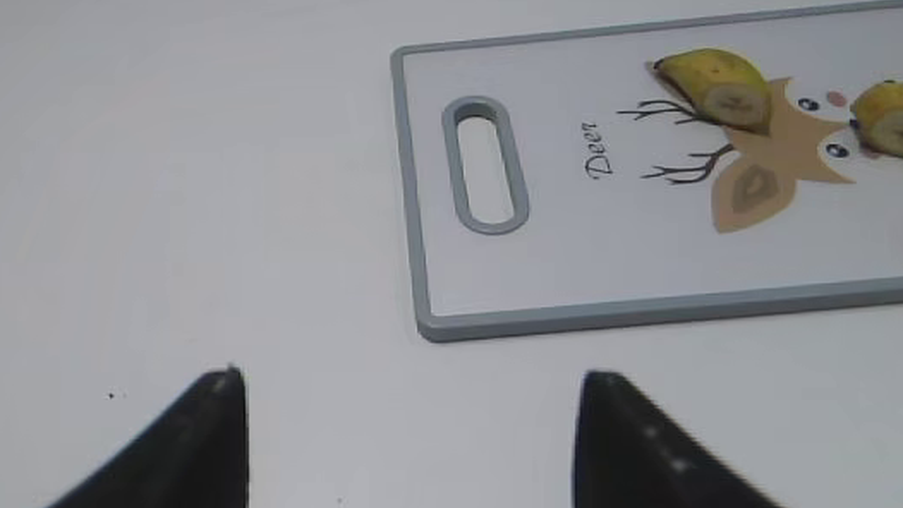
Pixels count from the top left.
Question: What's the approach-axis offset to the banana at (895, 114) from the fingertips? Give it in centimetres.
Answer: 34.0 centimetres from the fingertips.

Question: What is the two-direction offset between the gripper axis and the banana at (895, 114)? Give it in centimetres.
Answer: You'd move 26.1 centimetres to the right and 3.7 centimetres down.

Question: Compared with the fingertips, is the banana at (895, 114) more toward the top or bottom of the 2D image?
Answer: The banana at (895, 114) is closer to the top edge than the fingertips.

